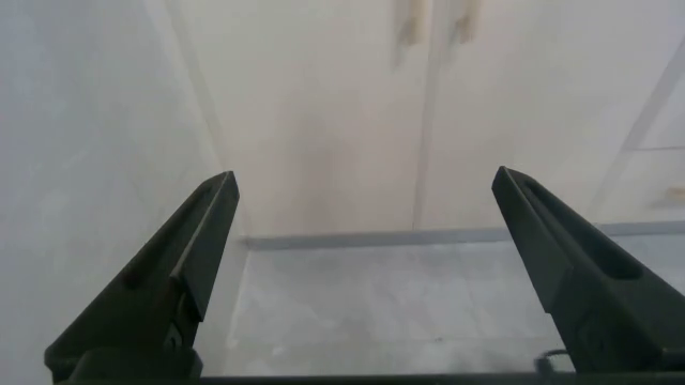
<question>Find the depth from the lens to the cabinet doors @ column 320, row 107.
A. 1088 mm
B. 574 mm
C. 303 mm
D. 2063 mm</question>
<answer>B</answer>
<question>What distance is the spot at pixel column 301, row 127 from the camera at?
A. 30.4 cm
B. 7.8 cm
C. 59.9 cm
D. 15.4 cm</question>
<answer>C</answer>
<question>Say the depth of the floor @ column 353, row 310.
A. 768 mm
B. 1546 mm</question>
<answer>A</answer>
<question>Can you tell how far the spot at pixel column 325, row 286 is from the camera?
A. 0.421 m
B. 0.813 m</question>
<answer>B</answer>
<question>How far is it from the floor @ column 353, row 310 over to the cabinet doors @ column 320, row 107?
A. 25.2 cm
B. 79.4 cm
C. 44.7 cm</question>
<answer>C</answer>
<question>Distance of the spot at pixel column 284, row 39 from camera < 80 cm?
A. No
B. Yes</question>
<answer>B</answer>
